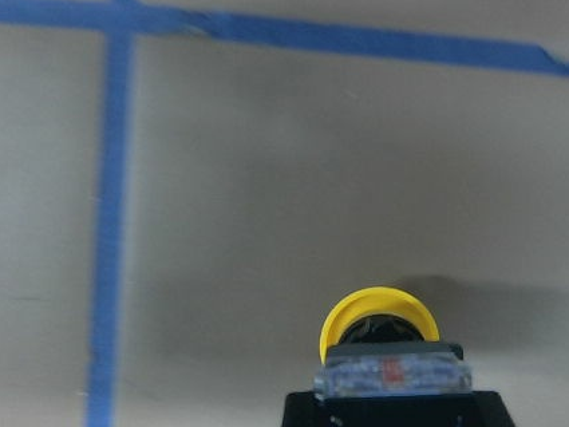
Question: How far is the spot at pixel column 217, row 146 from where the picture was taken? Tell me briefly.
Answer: Maybe 23.5 centimetres.

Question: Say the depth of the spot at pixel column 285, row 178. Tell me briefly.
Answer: 23.3 centimetres.

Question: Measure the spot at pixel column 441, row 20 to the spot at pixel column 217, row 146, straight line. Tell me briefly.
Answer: I get 9.6 centimetres.

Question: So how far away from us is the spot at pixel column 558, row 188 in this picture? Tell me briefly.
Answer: It's roughly 22.3 centimetres from the lens.

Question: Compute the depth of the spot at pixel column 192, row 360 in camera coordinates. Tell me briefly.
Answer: The spot at pixel column 192, row 360 sits about 23.9 centimetres away.

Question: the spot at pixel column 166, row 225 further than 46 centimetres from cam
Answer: No

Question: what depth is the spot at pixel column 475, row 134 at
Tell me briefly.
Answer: 22.5 centimetres from the camera.

